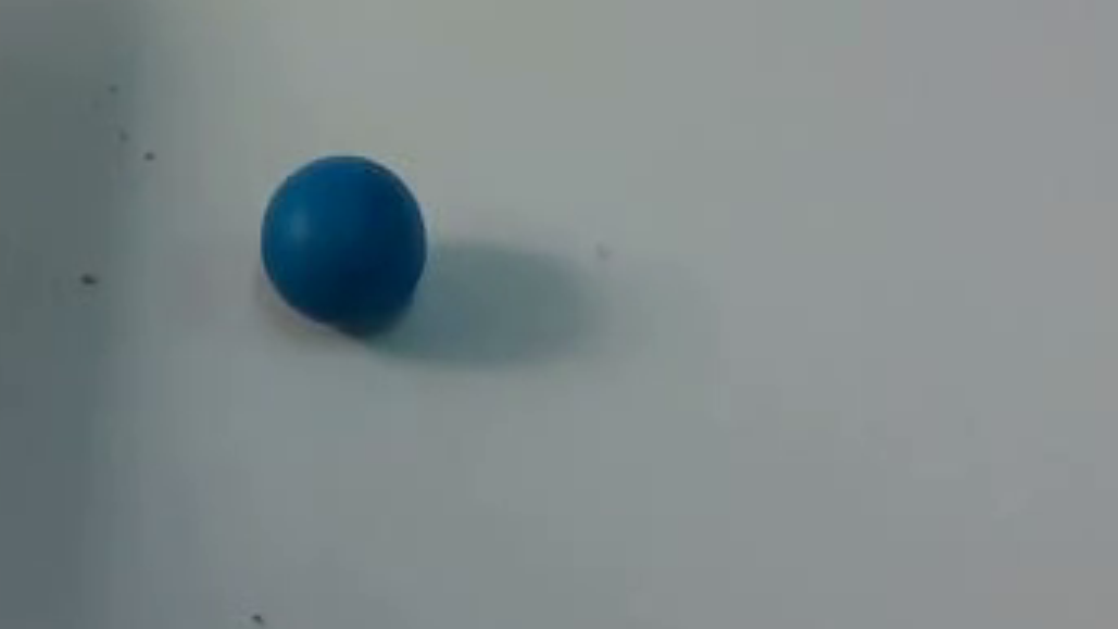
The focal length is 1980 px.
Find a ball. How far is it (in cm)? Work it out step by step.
Position in the image: (343, 246)
Edges: (345, 158), (345, 334)
Size in the image = 334 - 158 = 176 px
Real size ≈ 4.3 cm
Distance = focal length · real size / size in the image = 1980 · 4.3 / 176 = 48.4 cm
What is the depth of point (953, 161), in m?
0.513
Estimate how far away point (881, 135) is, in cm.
52.1
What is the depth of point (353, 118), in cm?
54.1
